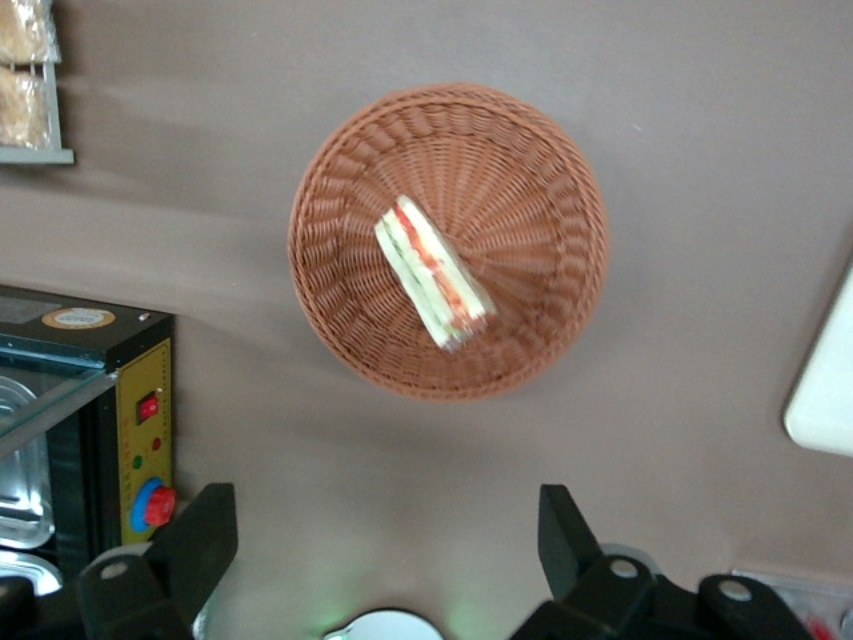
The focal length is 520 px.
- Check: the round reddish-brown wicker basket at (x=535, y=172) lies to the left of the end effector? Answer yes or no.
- No.
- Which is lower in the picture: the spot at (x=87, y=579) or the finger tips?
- The spot at (x=87, y=579).
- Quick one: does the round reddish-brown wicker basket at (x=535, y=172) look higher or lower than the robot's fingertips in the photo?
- Higher.
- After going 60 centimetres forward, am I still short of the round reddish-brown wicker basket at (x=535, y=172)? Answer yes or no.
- No.
